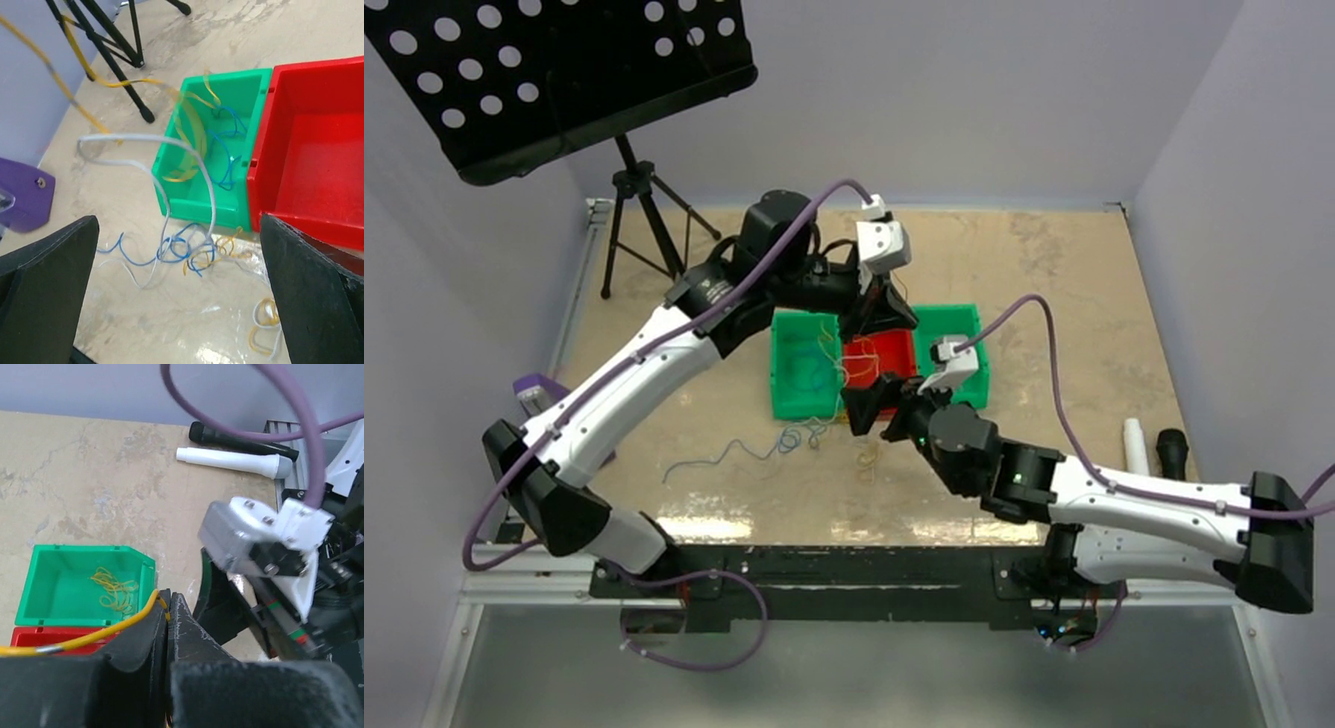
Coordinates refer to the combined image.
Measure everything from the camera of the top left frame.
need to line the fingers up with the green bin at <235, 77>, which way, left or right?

Right.

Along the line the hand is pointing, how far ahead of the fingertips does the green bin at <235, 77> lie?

9.7 in.

